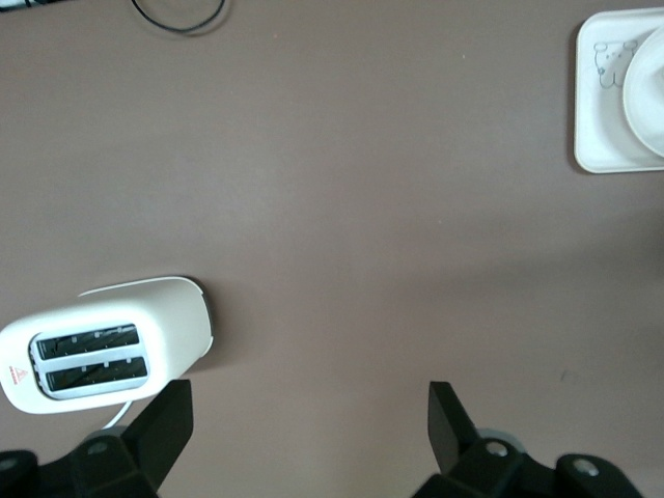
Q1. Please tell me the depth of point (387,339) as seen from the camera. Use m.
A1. Looks like 0.631 m.

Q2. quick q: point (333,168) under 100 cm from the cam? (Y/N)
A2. Y.

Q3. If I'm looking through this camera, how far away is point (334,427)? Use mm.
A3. Close to 650 mm.

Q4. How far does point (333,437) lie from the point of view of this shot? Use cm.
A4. Depth: 65.1 cm.

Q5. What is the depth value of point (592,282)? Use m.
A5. I'd say 0.611 m.

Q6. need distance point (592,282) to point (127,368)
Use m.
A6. I'd say 0.682 m.

